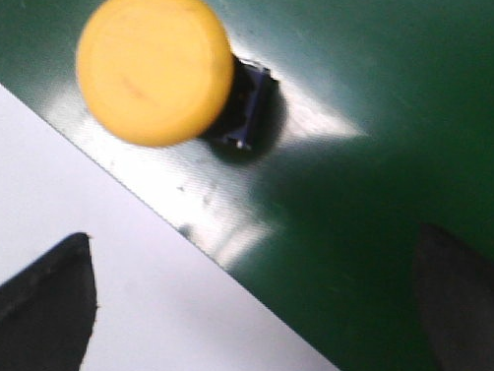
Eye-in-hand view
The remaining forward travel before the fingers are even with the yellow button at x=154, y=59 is 0.9cm.
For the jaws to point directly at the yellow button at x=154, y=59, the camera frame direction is up.
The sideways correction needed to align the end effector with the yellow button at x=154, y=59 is 2.5cm to the left.
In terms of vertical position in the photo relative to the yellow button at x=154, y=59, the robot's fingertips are further down.
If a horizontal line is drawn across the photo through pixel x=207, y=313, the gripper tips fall above it.
